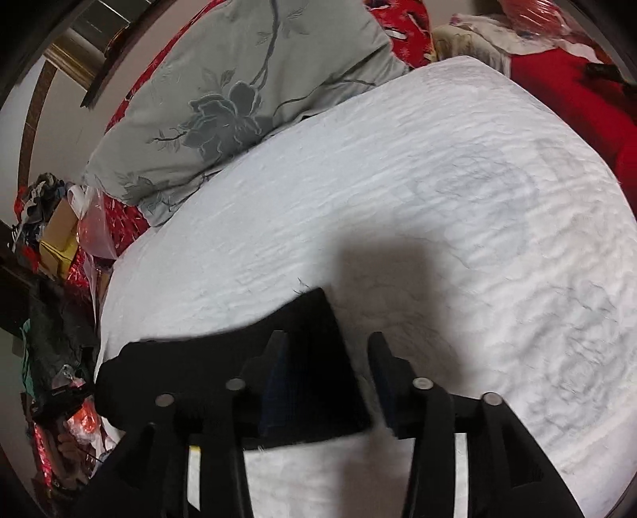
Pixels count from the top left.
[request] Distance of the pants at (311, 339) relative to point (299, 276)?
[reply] around 2.1 in
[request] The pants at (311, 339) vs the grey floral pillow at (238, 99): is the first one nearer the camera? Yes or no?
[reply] yes
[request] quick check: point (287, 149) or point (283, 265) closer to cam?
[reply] point (283, 265)
